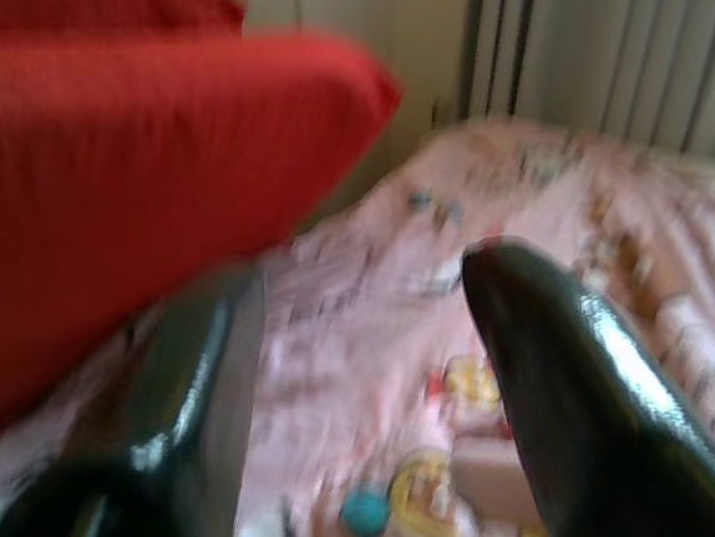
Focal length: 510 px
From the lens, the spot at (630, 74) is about 118 centimetres away.
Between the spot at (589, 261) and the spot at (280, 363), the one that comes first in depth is the spot at (280, 363).
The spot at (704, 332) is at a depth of 60 centimetres.
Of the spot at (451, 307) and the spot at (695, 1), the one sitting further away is the spot at (695, 1).
